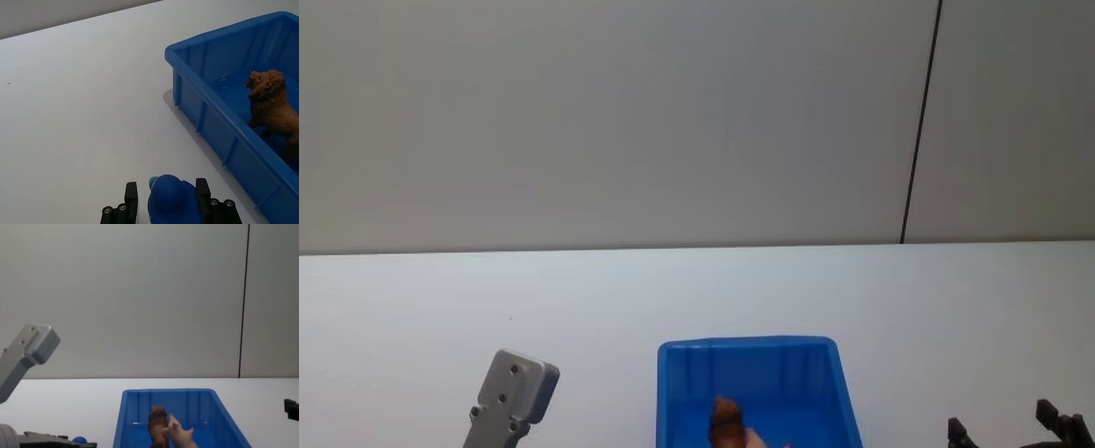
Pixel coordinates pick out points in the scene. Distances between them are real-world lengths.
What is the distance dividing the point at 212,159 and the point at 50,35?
0.324 metres

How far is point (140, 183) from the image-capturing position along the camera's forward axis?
19.6cm

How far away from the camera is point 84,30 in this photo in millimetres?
376

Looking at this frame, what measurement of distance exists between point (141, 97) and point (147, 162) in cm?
8.8

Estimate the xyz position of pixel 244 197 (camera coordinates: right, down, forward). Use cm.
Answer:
(8.4, 7.6, 18.8)

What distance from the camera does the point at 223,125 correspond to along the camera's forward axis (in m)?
0.177

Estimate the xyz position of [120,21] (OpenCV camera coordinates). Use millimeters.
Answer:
(-51, -165, 398)

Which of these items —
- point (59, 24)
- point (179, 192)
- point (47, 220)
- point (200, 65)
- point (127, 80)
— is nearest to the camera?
point (179, 192)

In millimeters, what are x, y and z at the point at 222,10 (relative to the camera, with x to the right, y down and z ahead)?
(143, -198, 423)

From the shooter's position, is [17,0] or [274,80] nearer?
[274,80]

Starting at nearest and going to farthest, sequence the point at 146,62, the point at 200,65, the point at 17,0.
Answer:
the point at 200,65 < the point at 146,62 < the point at 17,0

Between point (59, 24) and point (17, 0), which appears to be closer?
point (17, 0)

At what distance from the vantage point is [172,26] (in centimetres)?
38.3

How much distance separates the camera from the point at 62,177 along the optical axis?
197mm

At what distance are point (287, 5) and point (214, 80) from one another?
31.1 cm

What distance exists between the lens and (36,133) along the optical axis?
23.1 cm

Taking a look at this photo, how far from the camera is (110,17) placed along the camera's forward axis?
410mm

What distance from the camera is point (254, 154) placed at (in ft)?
0.473

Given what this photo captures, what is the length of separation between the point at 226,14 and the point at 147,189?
0.368 m

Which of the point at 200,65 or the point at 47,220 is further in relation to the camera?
the point at 200,65

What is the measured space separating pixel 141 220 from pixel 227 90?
179mm

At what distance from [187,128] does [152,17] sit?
25.9 cm

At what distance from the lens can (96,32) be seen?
0.372 metres
